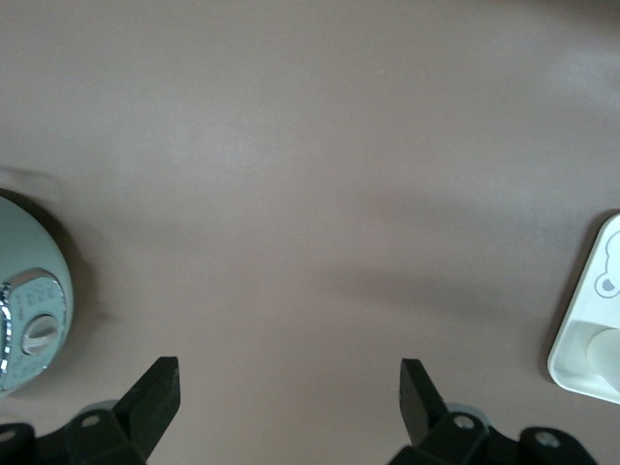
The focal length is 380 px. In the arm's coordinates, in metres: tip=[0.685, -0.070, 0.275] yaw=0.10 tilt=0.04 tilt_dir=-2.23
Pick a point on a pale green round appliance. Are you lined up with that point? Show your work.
Pale green round appliance: at (24, 310)
Where the gripper would land: (311, 261)
Gap right in the picture ~ -0.273 m
Gap up in the picture ~ -0.027 m
Picture right, in the arm's axes = (cos(yaw), sin(yaw)) = (cos(0.10), sin(0.10)) = (0.995, 0.100)
Picture up, in the arm's axes = (-sin(yaw), cos(yaw)) = (-0.100, 0.995)
Move = gap right * picture right + gap up * picture up = -0.273 * (0.995, 0.100) + (-0.027) * (-0.100, 0.995) = (-0.269, -0.054) m
Goal = tip + move = (0.685, -0.070) + (-0.269, -0.054) = (0.416, -0.124) m
Length of the move = sqrt((-0.269)**2 + (-0.054)**2) = 0.274 m
Lined up (within 0.02 m)? 0.274 >= 0.02, so no
